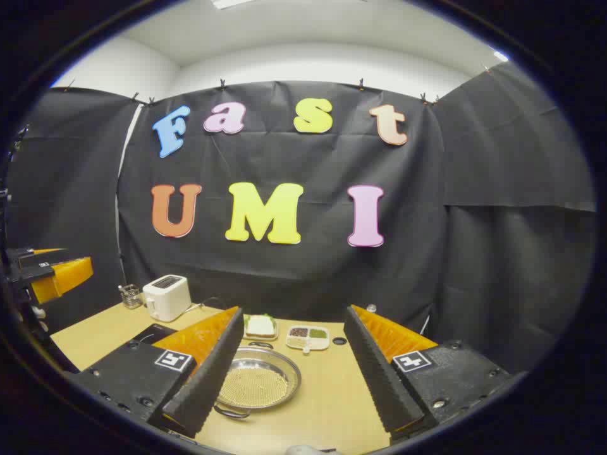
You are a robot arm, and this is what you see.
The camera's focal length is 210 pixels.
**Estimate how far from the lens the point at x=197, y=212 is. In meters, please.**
0.912 meters

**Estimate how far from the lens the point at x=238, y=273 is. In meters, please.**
0.924 meters

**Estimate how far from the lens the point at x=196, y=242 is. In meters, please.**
0.913 meters

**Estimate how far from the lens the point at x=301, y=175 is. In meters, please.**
0.950 meters

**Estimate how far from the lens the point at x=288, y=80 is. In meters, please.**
0.928 meters

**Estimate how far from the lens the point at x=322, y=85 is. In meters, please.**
0.928 meters

